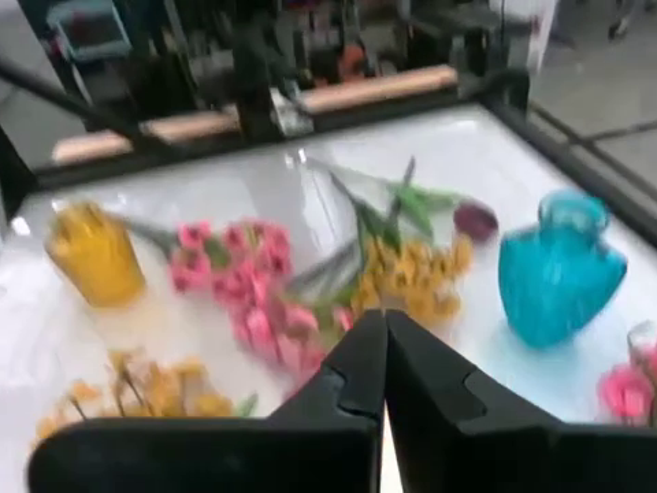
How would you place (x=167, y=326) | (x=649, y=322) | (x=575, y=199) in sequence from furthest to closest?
(x=167, y=326), (x=649, y=322), (x=575, y=199)

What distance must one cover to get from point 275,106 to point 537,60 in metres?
2.755

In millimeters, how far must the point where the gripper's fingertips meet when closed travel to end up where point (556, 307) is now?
255

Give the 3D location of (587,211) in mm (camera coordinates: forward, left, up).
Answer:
(289, -174, 24)

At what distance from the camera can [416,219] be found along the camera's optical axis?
1.648ft

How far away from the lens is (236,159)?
26.44 inches

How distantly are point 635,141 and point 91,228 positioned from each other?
8.205ft

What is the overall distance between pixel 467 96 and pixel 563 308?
501 mm

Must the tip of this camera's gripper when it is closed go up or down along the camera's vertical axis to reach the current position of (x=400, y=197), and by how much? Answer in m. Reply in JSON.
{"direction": "up", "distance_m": 0.078}

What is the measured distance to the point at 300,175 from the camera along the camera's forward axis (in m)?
0.613

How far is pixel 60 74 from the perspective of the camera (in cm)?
248.1

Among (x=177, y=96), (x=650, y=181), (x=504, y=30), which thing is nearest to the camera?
(x=650, y=181)

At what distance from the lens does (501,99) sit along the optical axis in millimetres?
692

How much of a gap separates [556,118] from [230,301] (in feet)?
8.246

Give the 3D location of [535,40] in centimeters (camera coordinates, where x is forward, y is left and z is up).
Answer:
(271.6, -130.5, 129.7)

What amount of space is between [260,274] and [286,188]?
0.198 meters

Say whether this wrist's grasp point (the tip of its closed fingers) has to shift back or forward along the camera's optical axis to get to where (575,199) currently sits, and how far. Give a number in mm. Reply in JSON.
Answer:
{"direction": "forward", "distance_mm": 195}

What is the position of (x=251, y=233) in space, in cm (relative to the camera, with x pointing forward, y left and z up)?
(44.7, 7.7, 1.3)

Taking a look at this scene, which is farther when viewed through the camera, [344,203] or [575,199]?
[344,203]

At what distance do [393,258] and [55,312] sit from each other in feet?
1.170

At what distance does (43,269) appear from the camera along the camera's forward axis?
0.527m

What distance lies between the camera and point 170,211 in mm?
587

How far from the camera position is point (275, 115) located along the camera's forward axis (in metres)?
0.685

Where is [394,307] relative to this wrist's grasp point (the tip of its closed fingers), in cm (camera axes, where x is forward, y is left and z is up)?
(29.8, -4.7, -3.7)

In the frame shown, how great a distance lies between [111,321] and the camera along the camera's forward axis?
0.450m

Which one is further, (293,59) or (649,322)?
(293,59)

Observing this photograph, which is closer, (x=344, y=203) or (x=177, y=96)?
(x=344, y=203)
